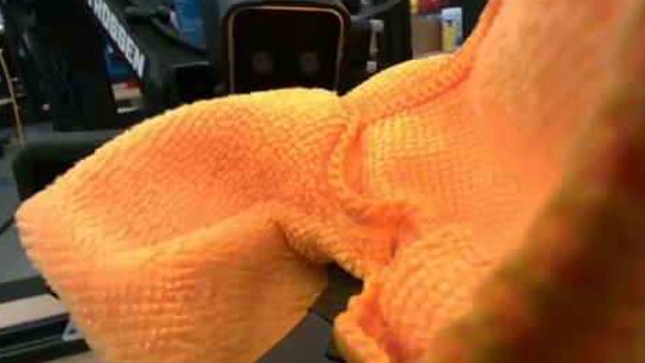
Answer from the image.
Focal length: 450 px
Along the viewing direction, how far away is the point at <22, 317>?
Along the camera's viewing axis, the point at <22, 317> is 605 millimetres out.

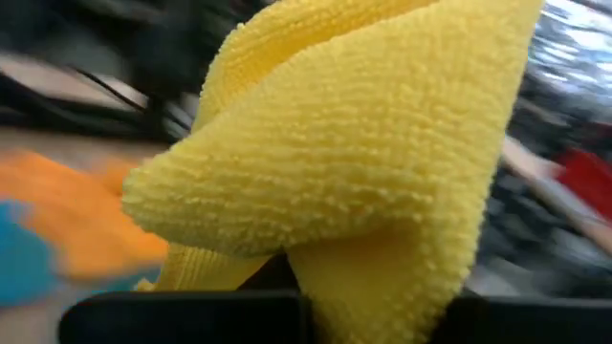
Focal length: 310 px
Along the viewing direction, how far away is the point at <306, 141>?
Along the camera's viewing axis, the point at <306, 141> is 60 millimetres out.

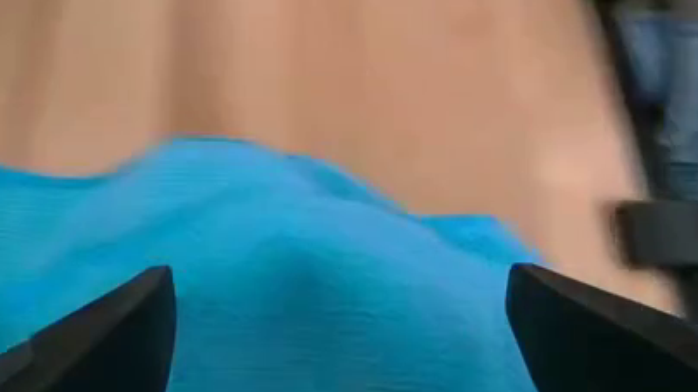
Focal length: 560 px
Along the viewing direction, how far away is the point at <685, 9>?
Along the camera's viewing axis, the point at <685, 9> is 250 millimetres out.

